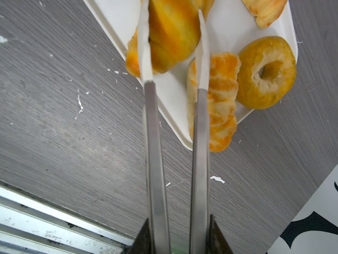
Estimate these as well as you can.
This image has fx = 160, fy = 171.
If I'm looking through this camera, how far away is the croissant located at (174, 30)? No need to be exact. Write numbers in words. one hundred thirty-nine millimetres
Order pixel (129, 72) and the tray located at (174, 100) by distance to the camera: which is closest? pixel (129, 72)
How far apart are the twisted pastry located at (216, 105) and pixel (129, 72) in real space, point to point? No need to be exact. Write numbers in words. one hundred millimetres
Taking depth into account, what's the distance between the croissant located at (174, 30) and the tray located at (174, 100)? No need to be exact. Write numbers in words. eighty-six millimetres
When you look at this picture and think about how far things are from the camera, which would you say is nearer, the twisted pastry located at (216, 105) or the bagel located at (265, 72)? the twisted pastry
